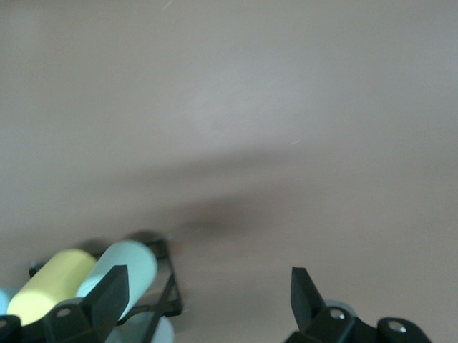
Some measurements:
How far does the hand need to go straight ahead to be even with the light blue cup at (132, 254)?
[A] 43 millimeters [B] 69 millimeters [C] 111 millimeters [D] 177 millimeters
[D]

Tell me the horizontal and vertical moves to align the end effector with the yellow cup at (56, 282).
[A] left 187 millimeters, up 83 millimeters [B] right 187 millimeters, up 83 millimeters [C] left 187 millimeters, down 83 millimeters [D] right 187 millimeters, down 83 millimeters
[C]

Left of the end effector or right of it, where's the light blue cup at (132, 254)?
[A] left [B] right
[A]

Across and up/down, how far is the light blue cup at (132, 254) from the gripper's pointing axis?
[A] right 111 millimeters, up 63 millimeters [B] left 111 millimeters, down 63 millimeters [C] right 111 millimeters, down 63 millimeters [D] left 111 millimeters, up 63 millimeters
[B]

